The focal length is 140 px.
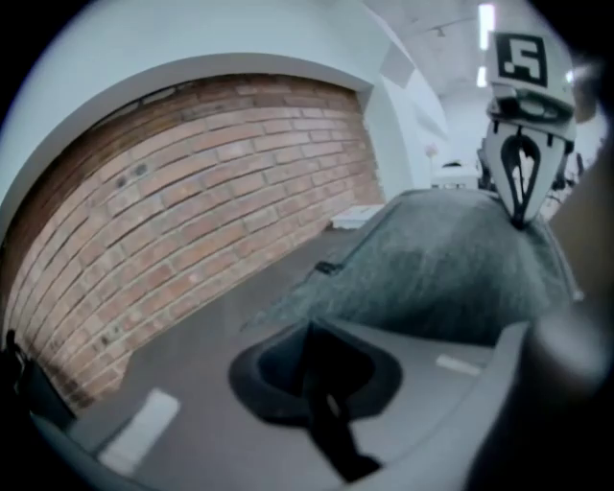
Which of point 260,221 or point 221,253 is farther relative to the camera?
point 260,221

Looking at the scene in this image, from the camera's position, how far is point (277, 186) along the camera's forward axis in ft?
1.536

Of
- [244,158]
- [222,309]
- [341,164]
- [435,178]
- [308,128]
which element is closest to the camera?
[222,309]

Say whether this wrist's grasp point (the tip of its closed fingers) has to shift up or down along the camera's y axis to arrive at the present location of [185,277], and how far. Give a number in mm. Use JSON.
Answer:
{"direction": "down", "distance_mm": 39}

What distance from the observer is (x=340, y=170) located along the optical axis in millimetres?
607

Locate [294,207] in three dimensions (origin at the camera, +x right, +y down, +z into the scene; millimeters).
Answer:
(-50, -140, 513)

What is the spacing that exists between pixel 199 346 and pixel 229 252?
0.270 meters

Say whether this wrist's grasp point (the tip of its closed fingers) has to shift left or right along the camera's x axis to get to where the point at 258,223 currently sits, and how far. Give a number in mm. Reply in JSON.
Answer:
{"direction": "left", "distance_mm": 168}

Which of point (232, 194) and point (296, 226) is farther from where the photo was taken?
point (296, 226)

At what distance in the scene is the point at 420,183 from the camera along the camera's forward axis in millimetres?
731

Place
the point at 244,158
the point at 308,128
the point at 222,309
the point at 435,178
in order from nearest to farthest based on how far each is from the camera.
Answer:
the point at 222,309
the point at 244,158
the point at 308,128
the point at 435,178

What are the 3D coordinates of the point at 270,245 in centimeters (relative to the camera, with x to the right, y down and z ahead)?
(-12.9, -0.1, 48.4)

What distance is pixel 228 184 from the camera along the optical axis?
0.383 meters

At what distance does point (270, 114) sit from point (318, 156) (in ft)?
0.814

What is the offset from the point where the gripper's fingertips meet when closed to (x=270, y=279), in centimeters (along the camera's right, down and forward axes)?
(-11.6, 4.2, 29.0)

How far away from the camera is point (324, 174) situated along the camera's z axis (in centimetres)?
56.6

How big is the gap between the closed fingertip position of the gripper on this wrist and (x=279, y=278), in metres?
0.294

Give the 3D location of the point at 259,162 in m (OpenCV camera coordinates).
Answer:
(-0.158, -0.273, 0.420)

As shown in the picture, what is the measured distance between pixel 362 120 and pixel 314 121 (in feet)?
1.258

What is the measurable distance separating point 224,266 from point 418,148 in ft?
4.068

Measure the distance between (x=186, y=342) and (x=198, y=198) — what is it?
37.9 cm

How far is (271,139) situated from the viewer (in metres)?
0.423

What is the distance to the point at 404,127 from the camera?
0.574 meters

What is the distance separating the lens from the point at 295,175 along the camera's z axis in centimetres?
49.5

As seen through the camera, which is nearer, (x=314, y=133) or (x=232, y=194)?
(x=232, y=194)

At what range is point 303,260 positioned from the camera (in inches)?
17.32

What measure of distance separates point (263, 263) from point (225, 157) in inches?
14.14
